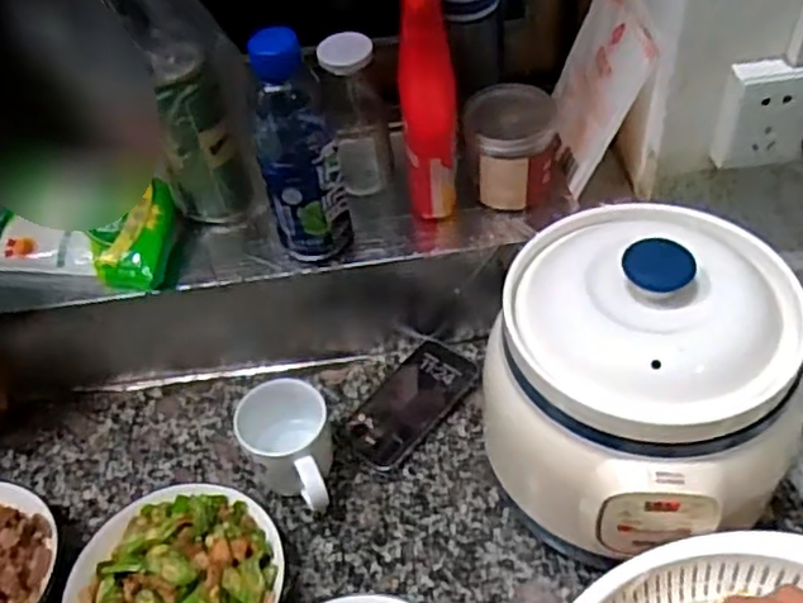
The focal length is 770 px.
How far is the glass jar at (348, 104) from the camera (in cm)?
73.3
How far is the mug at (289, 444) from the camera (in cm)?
68.1
